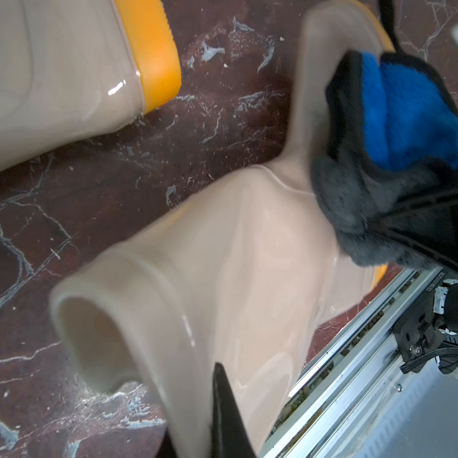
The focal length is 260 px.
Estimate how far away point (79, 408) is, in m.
0.19
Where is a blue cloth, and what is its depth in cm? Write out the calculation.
Location: (412, 124)
Endpoints: (411, 66), (415, 162)
Size in the image = sqrt((415 - 411)**2 + (162 - 66)**2) = 96 px
Actual size ~ 6.1 cm
Distance = focal length * actual size / size in the image = 260 * 6.1 / 96 = 16.5 cm
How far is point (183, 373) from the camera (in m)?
0.07
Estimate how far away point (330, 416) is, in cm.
28.9
